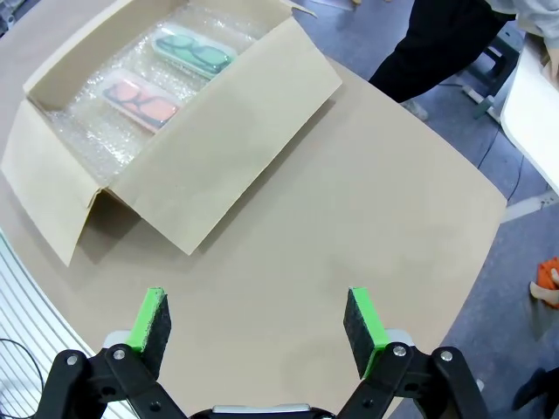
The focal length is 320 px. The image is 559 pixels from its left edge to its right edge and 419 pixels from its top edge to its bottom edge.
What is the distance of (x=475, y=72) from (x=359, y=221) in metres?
1.722

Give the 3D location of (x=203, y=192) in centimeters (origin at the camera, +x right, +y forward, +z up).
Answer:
(-9.3, 37.2, 2.8)

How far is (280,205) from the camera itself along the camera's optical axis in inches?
16.76

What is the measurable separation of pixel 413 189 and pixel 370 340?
0.389m

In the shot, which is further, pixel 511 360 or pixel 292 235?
pixel 511 360

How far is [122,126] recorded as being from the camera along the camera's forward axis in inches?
17.29

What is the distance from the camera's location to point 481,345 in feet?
3.940

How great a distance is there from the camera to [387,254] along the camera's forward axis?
418 mm

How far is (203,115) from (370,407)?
353mm

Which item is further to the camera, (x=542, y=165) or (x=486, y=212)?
(x=542, y=165)

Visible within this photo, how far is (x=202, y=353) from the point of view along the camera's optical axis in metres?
0.375

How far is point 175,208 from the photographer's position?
359 mm

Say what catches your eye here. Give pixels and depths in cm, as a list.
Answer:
- box [228,140]: 37.7 cm

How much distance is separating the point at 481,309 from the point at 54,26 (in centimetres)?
188.2

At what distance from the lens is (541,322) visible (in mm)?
1235

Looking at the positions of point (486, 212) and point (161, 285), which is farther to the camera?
point (486, 212)

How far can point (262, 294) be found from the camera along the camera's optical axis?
1.304 feet

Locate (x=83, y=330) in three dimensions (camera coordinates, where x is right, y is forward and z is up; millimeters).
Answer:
(-280, 369, -164)
